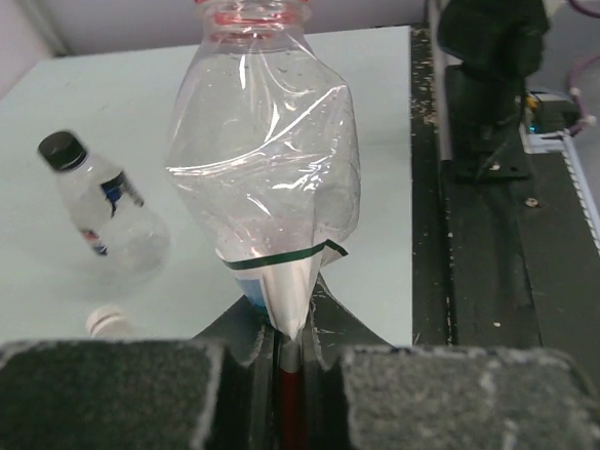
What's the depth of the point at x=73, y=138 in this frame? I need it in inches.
Its depth is about 11.9 in.
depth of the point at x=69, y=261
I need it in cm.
The point at x=69, y=261 sits about 43.5 cm away.
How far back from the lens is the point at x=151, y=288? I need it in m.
Close to 0.395 m.
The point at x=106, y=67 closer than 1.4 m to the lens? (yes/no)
Yes
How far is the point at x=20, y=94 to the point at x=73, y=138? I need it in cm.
I'd say 52.8 cm.
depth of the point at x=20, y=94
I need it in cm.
Depth: 69.0 cm.
